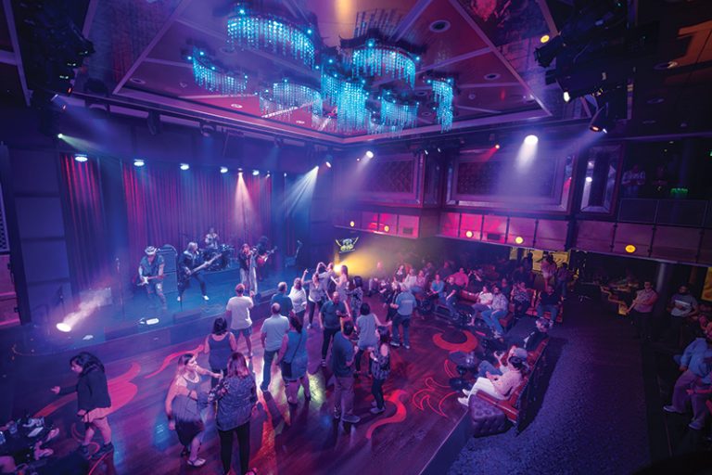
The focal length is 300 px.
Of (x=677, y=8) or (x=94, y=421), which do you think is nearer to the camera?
(x=677, y=8)

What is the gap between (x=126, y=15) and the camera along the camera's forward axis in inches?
125

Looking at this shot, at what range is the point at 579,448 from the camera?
4320 mm

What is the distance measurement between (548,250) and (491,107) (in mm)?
3878

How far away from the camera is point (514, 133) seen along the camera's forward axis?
7578 millimetres

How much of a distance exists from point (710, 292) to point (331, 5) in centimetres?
1467

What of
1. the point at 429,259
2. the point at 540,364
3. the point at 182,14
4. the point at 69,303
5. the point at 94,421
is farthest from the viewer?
the point at 429,259

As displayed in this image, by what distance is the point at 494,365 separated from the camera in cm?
647

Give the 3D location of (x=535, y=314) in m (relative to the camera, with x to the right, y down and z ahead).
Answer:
(5.15, 2.22, 8.61)

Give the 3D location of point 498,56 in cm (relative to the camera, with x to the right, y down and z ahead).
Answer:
(181, -231, 382)

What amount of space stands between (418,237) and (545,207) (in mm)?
3363

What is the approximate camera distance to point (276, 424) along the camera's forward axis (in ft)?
15.4

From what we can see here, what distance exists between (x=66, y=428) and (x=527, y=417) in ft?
23.6

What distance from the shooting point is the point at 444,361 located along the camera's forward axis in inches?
262

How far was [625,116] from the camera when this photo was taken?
4102 millimetres

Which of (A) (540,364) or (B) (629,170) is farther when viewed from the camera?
(B) (629,170)

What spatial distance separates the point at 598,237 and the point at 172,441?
9.40 m

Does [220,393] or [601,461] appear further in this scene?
[601,461]

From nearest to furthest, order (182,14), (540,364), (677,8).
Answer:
(677,8) → (182,14) → (540,364)

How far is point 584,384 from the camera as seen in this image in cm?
570

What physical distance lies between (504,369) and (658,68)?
187 inches

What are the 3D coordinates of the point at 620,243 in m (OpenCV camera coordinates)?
(6.16, 0.14, 6.98)

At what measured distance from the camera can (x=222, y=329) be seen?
462 centimetres
